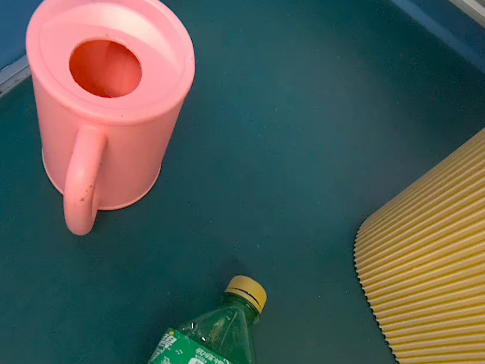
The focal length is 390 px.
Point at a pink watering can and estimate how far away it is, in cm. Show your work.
Location: (108, 109)
Opposite edges: (32, 77), (195, 61)
Size in the image = √((195 − 32)² + (77 − 61)²) = 164 px
Actual size ≈ 8.9 cm
Distance from the camera = focal length × actual size / size in the image = 390 × 8.9 / 164 = 21.2 cm
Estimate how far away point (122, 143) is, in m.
0.223
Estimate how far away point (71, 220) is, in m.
0.229
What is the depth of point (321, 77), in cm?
42.1
